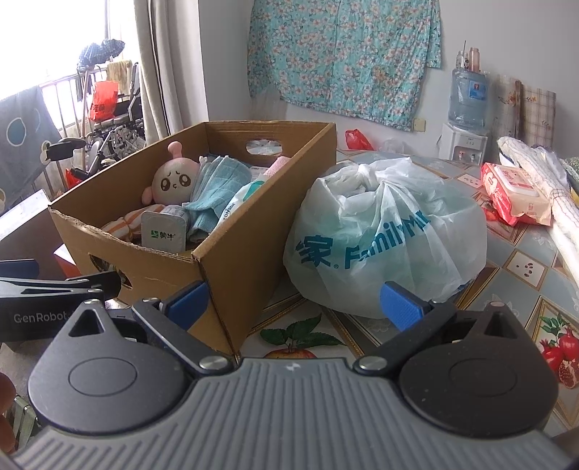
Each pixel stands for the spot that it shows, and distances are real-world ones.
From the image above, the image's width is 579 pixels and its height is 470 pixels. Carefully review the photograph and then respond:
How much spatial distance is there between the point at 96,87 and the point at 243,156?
2176 mm

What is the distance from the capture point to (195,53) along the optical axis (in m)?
1.347

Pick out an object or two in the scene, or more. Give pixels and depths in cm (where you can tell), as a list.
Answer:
- tied white plastic bag (384, 231): 16.6 cm
- folded white cloth (543, 174)
- bench (521, 268): 27.3 cm

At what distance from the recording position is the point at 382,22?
4.343 feet

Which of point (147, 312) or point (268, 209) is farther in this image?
point (268, 209)

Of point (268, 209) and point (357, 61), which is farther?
point (357, 61)

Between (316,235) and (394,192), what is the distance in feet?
0.217

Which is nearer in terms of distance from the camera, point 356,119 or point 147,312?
point 147,312

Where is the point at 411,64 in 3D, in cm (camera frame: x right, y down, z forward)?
(76.2, -103.2, 140.9)

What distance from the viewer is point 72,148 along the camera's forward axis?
4.850 ft

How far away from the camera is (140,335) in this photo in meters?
0.074

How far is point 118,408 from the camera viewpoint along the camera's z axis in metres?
0.037

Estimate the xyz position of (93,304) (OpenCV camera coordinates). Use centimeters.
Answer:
(-6.7, 2.7, 7.0)

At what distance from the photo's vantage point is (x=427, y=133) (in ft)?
5.348

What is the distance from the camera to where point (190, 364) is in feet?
0.181

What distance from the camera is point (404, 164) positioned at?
218 millimetres

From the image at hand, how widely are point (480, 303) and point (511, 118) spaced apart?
68.30 inches

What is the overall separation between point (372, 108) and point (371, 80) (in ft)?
0.654
